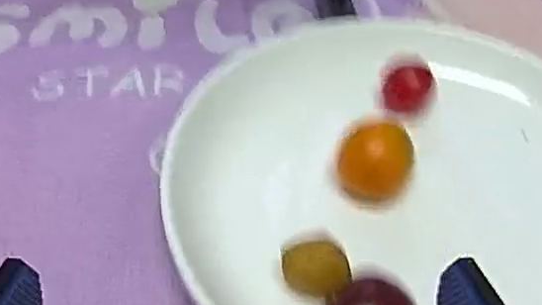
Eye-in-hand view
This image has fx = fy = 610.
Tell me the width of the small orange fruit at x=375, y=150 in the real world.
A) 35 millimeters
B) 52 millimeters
A
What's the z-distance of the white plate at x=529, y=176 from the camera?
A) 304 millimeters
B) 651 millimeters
A
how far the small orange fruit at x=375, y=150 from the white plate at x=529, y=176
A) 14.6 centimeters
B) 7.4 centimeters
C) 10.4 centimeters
C
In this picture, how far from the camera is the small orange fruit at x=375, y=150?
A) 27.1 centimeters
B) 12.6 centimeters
A
